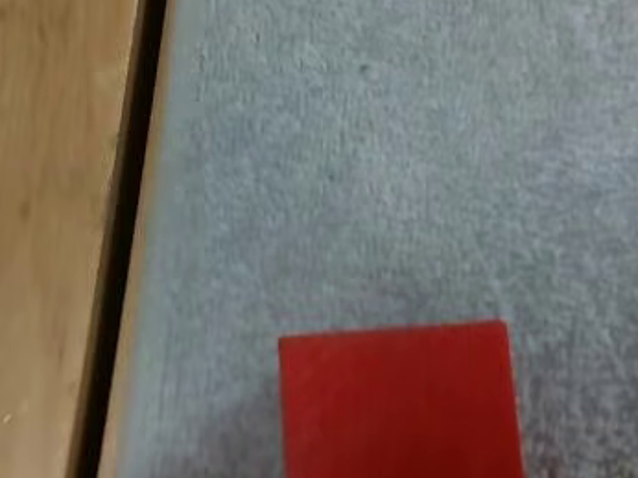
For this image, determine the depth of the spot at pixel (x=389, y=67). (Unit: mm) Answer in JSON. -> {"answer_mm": 244}
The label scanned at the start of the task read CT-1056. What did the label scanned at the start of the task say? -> CT-1056
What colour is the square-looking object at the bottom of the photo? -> Red
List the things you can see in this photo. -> A red block, a mottled grey surface, and light brown wood with a dark gap beside it.
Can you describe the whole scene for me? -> A red, square-looking block sits on a mottled grey surface and is cut off by the bottom of the photo. Along the left side is a strip of light brown wood, with a dark gap between it and the grey area. The picture is a bit blurry.
